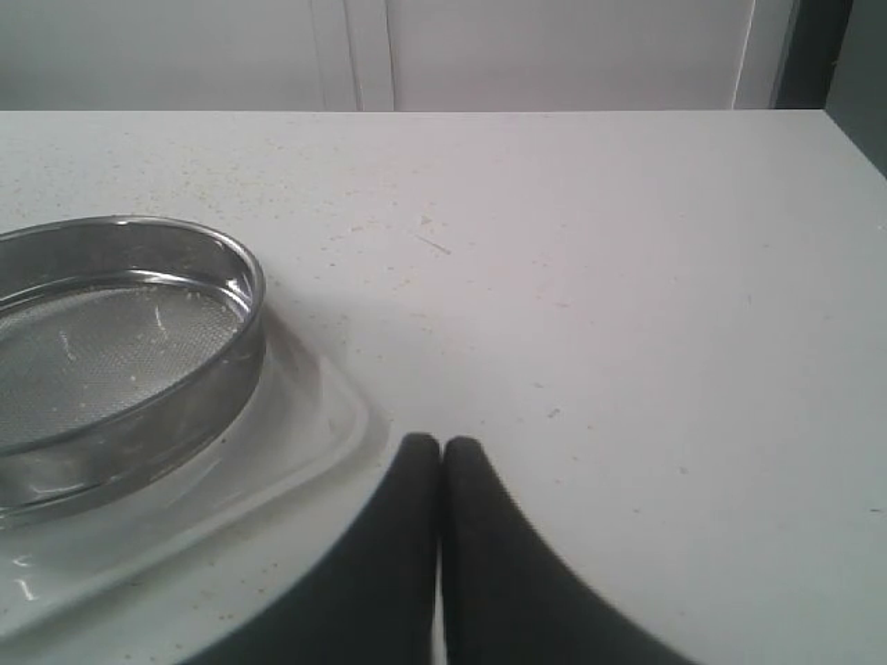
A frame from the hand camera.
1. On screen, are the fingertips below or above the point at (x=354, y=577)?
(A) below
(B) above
B
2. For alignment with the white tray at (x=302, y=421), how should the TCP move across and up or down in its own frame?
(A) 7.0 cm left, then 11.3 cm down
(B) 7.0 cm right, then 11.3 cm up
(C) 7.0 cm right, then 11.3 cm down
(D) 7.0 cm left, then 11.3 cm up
A
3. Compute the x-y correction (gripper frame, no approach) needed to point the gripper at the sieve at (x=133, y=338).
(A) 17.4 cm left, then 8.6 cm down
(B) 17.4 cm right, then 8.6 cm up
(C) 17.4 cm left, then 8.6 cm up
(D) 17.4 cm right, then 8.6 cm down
A
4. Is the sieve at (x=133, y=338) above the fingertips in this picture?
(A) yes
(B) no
A
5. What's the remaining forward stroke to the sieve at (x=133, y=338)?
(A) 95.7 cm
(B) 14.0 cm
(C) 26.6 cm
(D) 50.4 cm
C
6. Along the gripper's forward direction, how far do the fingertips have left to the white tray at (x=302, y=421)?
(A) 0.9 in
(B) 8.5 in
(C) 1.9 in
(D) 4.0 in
B
